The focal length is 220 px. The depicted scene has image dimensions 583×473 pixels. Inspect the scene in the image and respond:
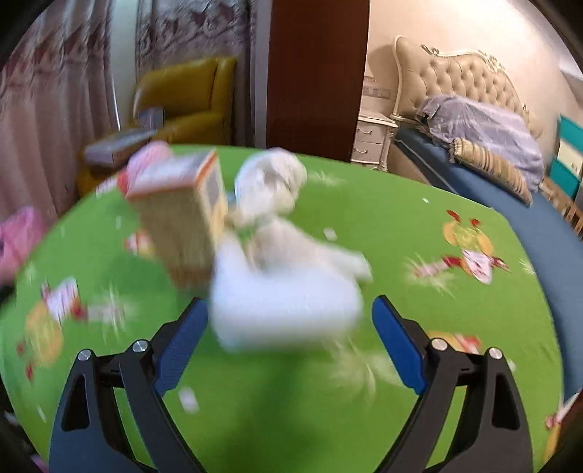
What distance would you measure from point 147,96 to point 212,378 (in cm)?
179.1

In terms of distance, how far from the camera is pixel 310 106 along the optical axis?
56.9 centimetres

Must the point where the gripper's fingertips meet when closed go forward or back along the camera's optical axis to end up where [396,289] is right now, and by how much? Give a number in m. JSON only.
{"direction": "forward", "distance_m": 0.053}

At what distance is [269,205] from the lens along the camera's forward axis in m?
0.207

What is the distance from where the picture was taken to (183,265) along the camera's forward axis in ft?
0.474

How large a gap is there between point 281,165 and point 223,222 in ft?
0.320

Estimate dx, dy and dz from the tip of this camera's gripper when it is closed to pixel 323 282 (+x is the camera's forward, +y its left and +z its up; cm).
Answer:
(-0.2, -1.8, 1.1)

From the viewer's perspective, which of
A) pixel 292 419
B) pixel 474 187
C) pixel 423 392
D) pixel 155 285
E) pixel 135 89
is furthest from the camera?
pixel 135 89

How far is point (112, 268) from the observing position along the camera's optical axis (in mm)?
184

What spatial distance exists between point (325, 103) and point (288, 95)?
0.354 ft

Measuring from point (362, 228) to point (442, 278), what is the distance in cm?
10.6

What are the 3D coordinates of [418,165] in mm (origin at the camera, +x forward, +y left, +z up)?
(1213, -807, 472)

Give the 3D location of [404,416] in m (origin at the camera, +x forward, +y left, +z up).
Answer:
(0.101, -0.076, -0.119)

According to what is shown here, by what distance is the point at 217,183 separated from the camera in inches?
5.97

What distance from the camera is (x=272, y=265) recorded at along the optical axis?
0.505 feet

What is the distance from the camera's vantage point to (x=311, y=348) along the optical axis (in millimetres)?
144

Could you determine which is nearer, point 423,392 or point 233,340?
point 423,392

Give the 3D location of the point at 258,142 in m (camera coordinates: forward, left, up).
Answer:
(1.542, 0.244, 0.720)

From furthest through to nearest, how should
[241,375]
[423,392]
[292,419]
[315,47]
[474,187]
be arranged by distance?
[474,187], [315,47], [241,375], [292,419], [423,392]

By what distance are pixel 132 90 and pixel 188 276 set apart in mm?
2003

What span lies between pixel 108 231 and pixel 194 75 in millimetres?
1402

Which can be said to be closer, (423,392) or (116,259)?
(423,392)

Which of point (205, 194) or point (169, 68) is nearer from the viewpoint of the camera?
point (205, 194)

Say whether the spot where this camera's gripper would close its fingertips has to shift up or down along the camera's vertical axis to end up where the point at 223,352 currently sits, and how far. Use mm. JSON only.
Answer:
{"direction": "down", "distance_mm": 43}

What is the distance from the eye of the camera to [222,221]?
0.538 feet

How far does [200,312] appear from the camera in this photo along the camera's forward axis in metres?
0.104

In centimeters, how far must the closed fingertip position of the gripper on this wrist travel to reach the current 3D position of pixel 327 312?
2.4
